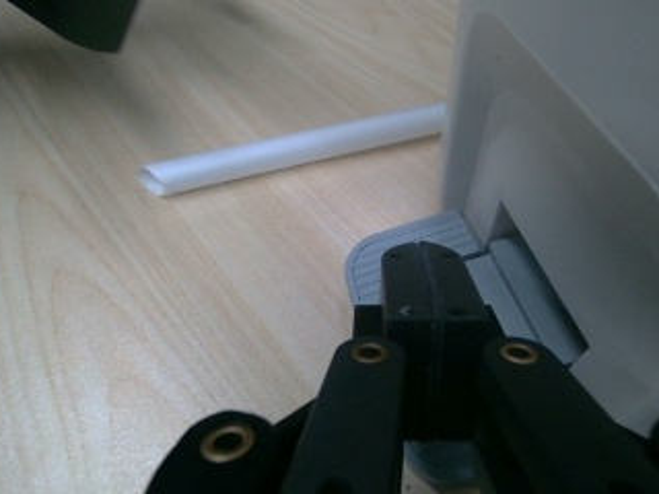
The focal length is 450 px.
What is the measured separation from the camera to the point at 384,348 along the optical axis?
62 millimetres

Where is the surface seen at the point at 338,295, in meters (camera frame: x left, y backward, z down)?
(-0.003, -0.131, 0.014)

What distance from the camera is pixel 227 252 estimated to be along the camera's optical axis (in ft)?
0.468

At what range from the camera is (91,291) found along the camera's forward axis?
0.136 m

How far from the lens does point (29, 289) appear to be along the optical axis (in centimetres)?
13.7

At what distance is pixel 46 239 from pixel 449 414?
0.450 ft

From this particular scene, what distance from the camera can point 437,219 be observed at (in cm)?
12.1

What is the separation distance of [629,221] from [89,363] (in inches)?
4.97

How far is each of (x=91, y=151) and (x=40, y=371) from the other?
0.087m

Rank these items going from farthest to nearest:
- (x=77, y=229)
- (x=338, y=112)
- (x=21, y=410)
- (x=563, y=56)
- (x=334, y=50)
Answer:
(x=334, y=50), (x=338, y=112), (x=77, y=229), (x=21, y=410), (x=563, y=56)

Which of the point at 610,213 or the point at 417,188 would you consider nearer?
the point at 610,213

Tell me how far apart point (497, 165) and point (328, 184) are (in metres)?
0.069

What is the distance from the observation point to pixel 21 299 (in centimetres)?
13.5

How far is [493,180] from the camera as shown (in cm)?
10.6

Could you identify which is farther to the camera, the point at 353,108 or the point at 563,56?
the point at 353,108

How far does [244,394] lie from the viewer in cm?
11.5

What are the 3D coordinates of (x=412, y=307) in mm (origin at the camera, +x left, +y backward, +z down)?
(-13, -69, 10)

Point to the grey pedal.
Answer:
(371, 264)
